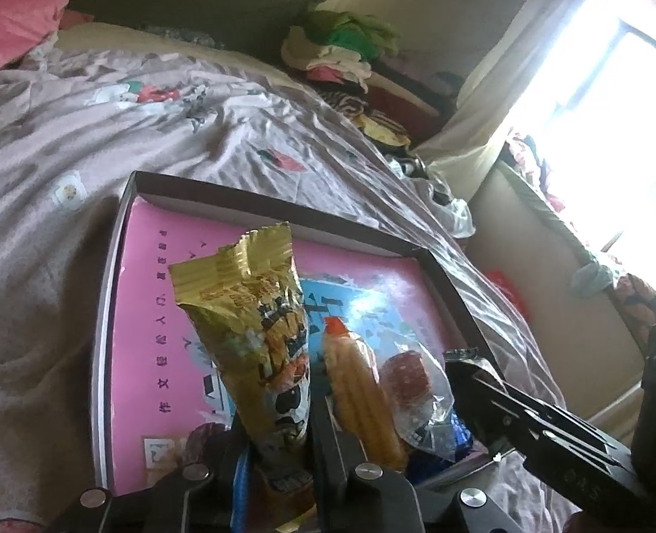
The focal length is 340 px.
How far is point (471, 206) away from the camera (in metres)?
1.779

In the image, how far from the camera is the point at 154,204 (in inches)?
8.53

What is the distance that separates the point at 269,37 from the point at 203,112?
1.582 m

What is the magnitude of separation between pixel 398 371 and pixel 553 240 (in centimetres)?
164.9

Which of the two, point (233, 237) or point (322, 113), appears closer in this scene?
point (233, 237)

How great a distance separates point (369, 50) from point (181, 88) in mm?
1375

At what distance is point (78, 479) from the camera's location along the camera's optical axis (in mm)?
82

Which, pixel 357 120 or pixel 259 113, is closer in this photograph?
pixel 259 113

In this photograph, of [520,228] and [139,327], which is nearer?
[139,327]

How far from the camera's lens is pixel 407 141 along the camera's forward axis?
5.524 feet

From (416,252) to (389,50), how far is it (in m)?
1.664

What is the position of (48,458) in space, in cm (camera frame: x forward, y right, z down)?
(8.0, -10.5, 6.9)

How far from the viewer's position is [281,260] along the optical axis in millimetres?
88

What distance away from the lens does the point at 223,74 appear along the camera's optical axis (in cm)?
67.5

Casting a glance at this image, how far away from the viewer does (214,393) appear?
0.497 ft

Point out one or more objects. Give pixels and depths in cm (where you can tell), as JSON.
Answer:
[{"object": "shallow dark box", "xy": [260, 200], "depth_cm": 26.2}, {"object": "bright window", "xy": [633, 126]}, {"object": "gold snack packet", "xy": [257, 323], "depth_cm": 7.7}]

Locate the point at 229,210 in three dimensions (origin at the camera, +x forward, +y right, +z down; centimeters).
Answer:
(25.3, -7.5, -4.5)

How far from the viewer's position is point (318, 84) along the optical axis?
4.719ft
